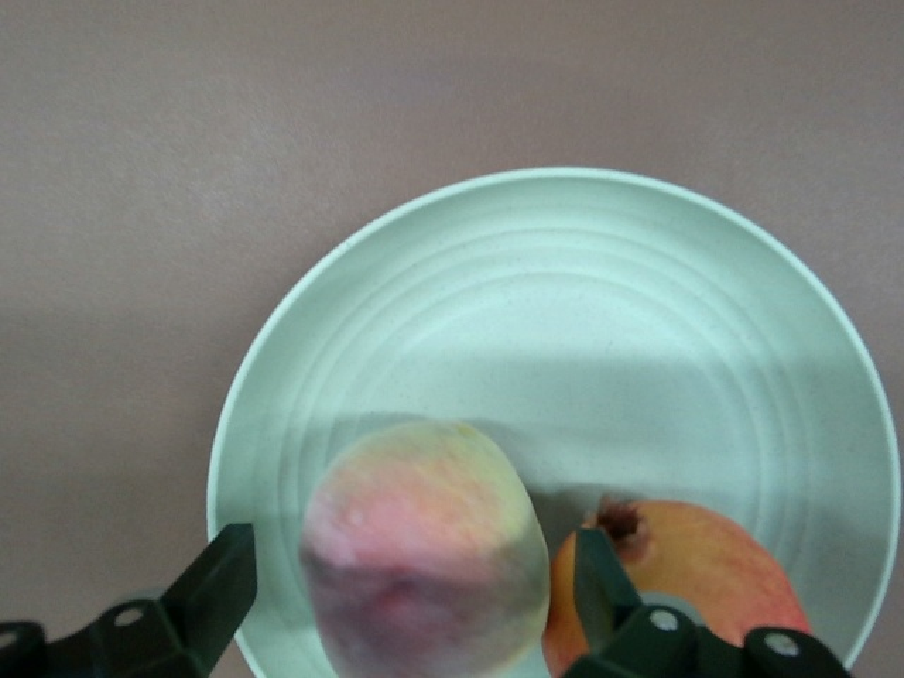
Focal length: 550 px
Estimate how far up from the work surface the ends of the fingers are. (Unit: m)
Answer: Roughly 0.042 m
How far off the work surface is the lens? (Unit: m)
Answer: Roughly 0.198 m
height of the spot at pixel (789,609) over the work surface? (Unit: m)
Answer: Roughly 0.061 m
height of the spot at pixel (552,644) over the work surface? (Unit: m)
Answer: Roughly 0.052 m
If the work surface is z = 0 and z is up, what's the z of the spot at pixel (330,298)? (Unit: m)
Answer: Roughly 0.022 m
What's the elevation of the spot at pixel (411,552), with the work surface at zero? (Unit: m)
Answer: Roughly 0.068 m
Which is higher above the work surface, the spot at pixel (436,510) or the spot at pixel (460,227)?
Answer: The spot at pixel (436,510)
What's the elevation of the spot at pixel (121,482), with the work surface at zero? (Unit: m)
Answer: Roughly 0.000 m
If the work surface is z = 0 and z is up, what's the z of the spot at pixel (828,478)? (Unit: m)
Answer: Roughly 0.019 m
